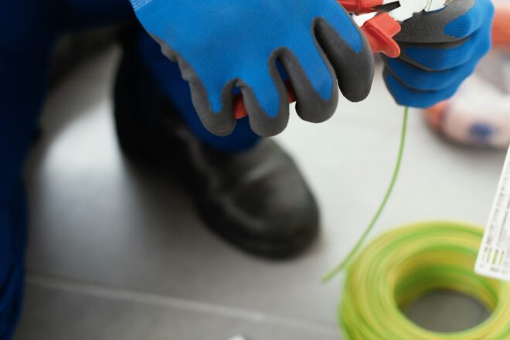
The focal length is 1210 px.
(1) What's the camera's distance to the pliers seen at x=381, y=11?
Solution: 89.2 cm
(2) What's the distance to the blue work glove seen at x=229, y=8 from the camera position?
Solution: 82.7 cm
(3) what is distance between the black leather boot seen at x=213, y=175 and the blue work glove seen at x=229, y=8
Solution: 44.4 cm
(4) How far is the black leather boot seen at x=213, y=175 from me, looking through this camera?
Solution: 124.0 cm
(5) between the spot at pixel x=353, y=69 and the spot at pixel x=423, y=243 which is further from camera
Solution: the spot at pixel x=423, y=243
